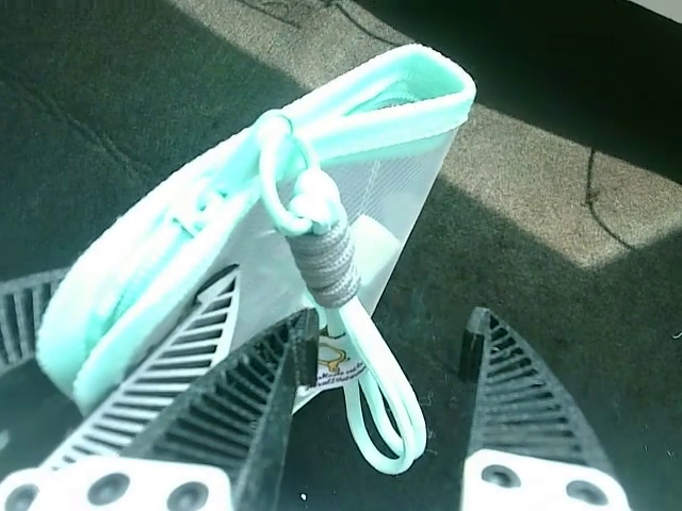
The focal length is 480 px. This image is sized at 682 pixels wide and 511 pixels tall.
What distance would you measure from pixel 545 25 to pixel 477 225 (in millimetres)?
156

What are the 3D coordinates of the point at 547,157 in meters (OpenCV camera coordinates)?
(0.132, -0.067, 0.327)

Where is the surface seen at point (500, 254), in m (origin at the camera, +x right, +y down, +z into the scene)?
(0.098, -0.001, 0.319)

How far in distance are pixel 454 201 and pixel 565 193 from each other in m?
0.073

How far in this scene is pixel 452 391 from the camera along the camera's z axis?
301 millimetres

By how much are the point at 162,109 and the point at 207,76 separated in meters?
0.041

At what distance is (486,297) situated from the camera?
31.5 cm

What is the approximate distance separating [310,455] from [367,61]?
27.4cm

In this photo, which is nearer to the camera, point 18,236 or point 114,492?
point 114,492

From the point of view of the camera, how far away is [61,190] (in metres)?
0.347

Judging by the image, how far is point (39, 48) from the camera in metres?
0.371

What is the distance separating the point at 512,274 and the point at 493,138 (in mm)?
95

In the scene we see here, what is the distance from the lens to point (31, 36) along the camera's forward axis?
0.374 m

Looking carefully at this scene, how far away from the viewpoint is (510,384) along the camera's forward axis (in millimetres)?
99

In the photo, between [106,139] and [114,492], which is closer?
[114,492]

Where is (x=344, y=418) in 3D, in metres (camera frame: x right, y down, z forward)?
(-0.005, 0.101, 0.299)

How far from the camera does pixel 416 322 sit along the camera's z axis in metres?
0.314

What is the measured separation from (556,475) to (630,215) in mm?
290

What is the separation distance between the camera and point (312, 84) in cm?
35.2

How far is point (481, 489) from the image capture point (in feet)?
0.240
